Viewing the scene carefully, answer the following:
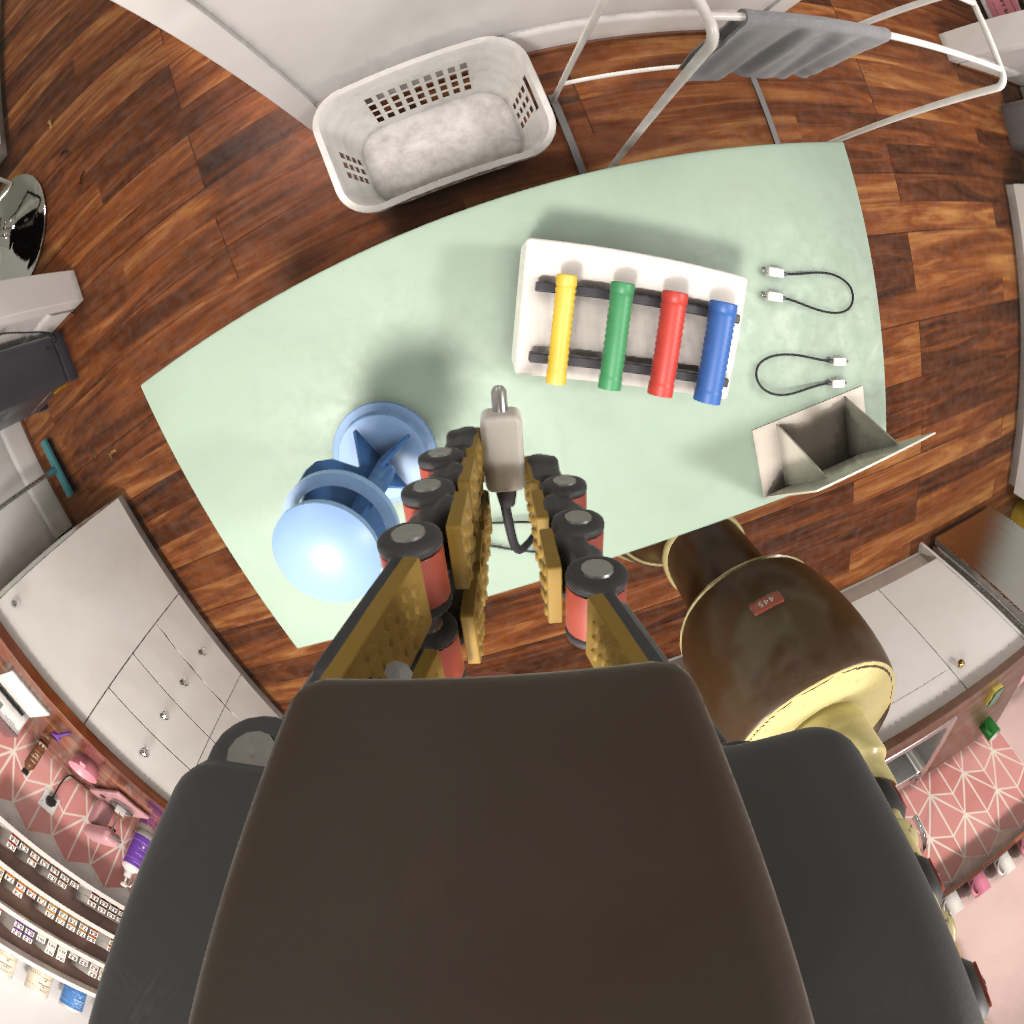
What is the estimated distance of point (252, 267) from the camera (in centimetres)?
124.4

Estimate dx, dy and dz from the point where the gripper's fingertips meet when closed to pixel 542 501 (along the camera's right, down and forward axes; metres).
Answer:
(0.011, 0.001, -0.024)

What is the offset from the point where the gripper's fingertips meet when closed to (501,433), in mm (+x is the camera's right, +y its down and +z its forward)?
(-2, -23, -4)

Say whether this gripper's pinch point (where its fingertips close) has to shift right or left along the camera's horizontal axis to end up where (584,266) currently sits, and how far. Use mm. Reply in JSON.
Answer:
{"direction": "right", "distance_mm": 88}

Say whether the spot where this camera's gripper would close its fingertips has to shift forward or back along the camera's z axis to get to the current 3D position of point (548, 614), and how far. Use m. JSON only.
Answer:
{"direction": "back", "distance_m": 0.050}

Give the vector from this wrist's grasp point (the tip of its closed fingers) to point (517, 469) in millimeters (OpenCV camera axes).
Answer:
(4, -11, 3)

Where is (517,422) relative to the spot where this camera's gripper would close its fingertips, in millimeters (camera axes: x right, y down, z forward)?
(4, -27, -5)

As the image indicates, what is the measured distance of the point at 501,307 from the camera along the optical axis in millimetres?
635

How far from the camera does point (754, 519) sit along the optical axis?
5.692ft

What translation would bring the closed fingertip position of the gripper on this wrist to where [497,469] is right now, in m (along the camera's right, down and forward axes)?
(-0.003, -0.011, 0.002)

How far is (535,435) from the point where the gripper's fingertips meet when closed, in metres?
0.569

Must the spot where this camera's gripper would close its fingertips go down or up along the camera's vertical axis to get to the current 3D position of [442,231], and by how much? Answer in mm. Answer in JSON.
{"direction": "up", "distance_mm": 388}

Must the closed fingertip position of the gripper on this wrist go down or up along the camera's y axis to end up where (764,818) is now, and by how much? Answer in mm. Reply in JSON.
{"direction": "down", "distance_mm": 36}

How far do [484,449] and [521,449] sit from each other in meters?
0.013

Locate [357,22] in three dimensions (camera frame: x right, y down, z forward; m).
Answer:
(-0.339, -1.073, 0.600)

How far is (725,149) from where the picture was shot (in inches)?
20.40

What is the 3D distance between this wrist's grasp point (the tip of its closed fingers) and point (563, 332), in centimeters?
39.1

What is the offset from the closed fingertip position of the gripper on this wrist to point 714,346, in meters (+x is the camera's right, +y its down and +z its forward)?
(0.244, -0.193, 0.339)

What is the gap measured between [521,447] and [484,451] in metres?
0.013

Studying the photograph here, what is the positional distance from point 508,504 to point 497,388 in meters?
0.045
